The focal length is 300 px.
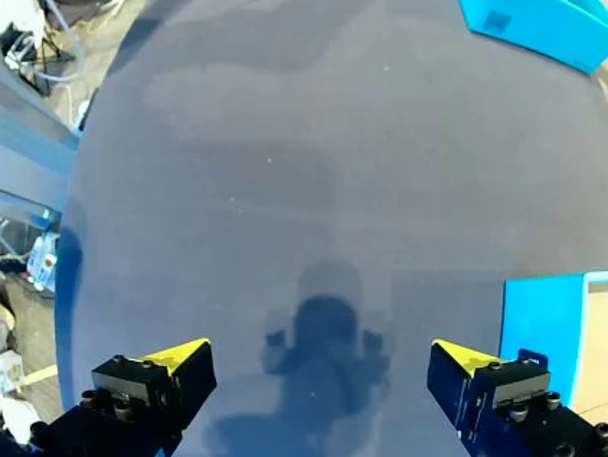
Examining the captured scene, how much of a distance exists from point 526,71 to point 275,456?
2.241 feet

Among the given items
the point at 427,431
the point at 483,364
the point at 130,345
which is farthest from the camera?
the point at 130,345

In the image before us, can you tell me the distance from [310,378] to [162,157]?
33.7 cm

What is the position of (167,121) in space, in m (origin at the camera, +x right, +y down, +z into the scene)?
(-0.196, -0.152, 0.386)

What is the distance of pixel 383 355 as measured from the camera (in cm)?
30.8

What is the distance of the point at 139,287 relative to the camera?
0.346 metres

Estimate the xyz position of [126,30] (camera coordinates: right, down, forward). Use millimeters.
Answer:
(-1222, -1328, 1464)

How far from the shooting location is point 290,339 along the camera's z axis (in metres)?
0.320

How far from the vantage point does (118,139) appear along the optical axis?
1.280 ft

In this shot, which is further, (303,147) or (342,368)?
(303,147)

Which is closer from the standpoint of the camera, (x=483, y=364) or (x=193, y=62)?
(x=483, y=364)

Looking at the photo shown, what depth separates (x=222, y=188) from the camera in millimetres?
359

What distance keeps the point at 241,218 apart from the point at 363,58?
0.279 meters

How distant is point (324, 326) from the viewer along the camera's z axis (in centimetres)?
32.0

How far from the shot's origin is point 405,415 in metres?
0.291

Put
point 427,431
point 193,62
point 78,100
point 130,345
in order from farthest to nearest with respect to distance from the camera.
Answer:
1. point 78,100
2. point 193,62
3. point 130,345
4. point 427,431

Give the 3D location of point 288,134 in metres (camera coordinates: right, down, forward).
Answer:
(-0.019, -0.116, 0.363)

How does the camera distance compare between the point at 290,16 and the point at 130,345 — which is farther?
the point at 290,16

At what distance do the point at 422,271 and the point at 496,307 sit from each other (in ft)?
0.357

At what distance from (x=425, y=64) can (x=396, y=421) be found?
477mm

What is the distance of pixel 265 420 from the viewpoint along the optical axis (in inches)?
12.00

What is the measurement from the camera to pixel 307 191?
13.71 inches

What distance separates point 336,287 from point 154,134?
1.063ft
